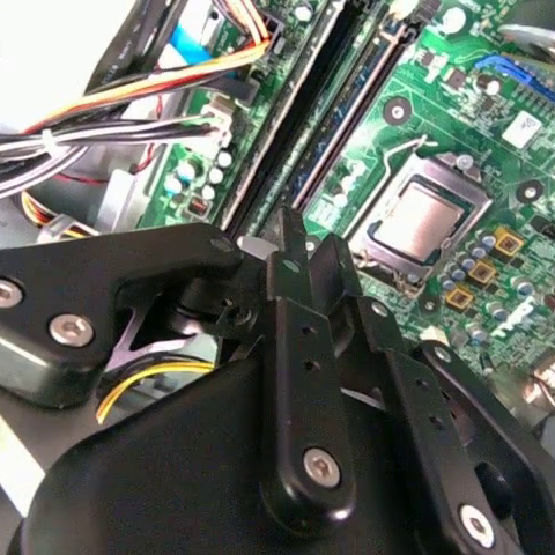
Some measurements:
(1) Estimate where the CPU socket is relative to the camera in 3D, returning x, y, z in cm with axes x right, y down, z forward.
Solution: (6.7, -2.5, 21.7)
